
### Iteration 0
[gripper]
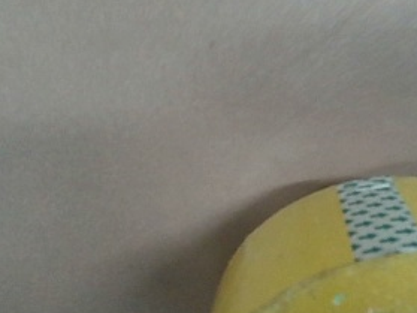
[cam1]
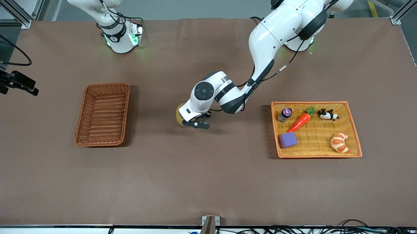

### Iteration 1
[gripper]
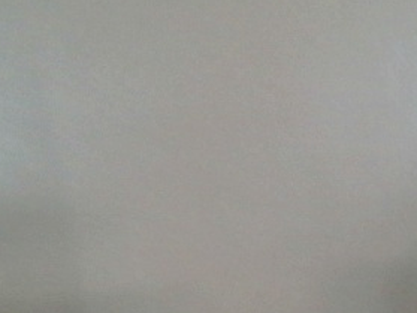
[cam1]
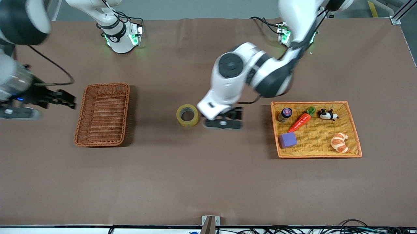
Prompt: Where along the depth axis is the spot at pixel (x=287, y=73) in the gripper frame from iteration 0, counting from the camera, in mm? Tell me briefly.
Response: Maybe 170 mm.

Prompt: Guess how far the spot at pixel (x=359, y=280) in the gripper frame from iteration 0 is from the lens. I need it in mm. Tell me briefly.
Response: Around 108 mm.

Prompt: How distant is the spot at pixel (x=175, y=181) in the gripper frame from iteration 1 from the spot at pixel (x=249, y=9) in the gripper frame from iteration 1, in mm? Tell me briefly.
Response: 134 mm

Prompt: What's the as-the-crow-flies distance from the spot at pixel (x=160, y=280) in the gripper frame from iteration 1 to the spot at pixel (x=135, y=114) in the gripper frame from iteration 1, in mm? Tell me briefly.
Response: My estimate is 122 mm.

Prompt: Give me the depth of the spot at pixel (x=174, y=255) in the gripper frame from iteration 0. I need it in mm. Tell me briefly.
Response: Roughly 176 mm.

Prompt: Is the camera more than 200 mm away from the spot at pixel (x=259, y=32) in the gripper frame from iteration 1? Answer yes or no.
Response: yes

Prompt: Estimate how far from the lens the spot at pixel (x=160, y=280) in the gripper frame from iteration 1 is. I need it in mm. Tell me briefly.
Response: Approximately 425 mm.

